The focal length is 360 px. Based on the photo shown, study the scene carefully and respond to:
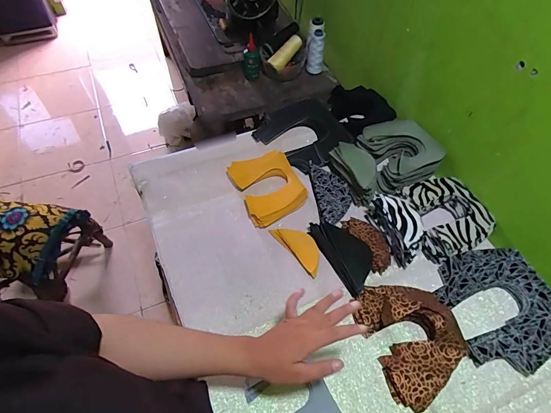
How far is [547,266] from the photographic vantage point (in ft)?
2.018

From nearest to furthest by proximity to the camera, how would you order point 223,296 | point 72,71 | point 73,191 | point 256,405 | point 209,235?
point 256,405 → point 223,296 → point 209,235 → point 73,191 → point 72,71

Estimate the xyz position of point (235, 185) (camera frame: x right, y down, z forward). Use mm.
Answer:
(-87, -46, 766)

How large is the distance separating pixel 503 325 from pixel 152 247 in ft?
4.112

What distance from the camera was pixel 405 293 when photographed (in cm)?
60.3

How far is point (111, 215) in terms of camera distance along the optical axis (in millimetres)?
1644

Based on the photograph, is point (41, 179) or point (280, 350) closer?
point (280, 350)

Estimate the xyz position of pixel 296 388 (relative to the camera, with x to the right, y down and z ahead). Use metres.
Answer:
(0.033, 0.280, 0.547)

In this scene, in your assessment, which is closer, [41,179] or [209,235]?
[209,235]

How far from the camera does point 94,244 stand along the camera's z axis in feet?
5.000

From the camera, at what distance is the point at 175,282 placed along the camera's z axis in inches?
25.06

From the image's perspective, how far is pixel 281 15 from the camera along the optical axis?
4.024 ft

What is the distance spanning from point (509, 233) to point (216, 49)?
0.922 m

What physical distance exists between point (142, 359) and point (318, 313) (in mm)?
218

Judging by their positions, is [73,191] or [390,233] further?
[73,191]

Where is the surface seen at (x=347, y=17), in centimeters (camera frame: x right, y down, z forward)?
(19.7, -51.9, 97.7)

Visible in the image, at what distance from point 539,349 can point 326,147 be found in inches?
21.01

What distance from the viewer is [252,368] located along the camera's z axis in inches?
17.05

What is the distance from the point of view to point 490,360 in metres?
0.559

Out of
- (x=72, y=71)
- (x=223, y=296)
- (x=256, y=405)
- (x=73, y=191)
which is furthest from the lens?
(x=72, y=71)

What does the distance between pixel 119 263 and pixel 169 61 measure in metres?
1.498

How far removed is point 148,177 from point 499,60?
0.691 metres

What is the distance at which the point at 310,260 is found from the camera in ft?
2.141
